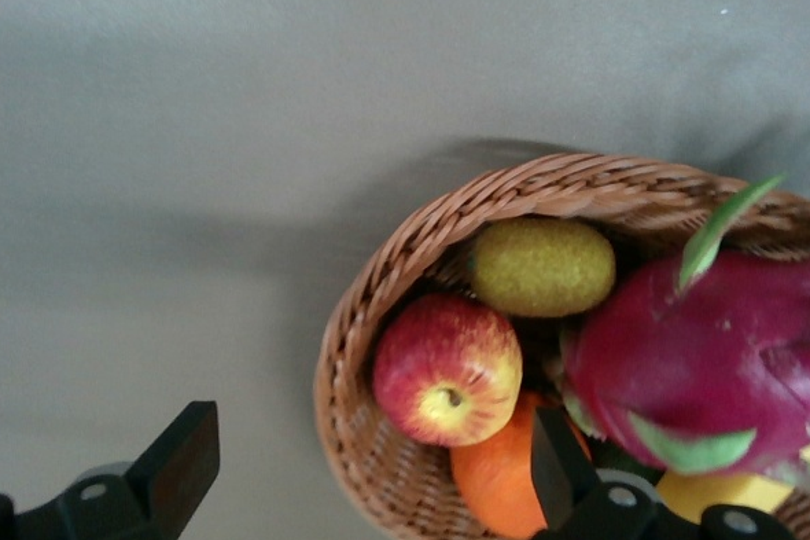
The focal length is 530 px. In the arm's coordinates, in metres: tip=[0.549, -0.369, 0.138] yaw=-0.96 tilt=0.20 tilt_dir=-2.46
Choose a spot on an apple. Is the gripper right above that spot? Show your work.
Apple: at (446, 367)
Where the gripper would land: (384, 313)
Error right in the picture: about 0.027 m
Error up in the picture: about -0.015 m
Picture right, in the arm's axes = (cos(yaw), sin(yaw)) = (cos(-0.96), sin(-0.96)) = (0.574, -0.819)
Picture up, in the arm's axes = (-sin(yaw), cos(yaw)) = (0.819, 0.574)
Move = error right * picture right + error up * picture up = 0.027 * (0.574, -0.819) + (-0.015) * (0.819, 0.574) = (0.003, -0.031) m
Goal = tip + move = (0.549, -0.369) + (0.003, -0.031) = (0.552, -0.400) m
Distance to move = sqrt(0.003^2 + (-0.031)^2) = 0.031 m
Lined up (within 0.02 m)? 0.031 >= 0.02, so no
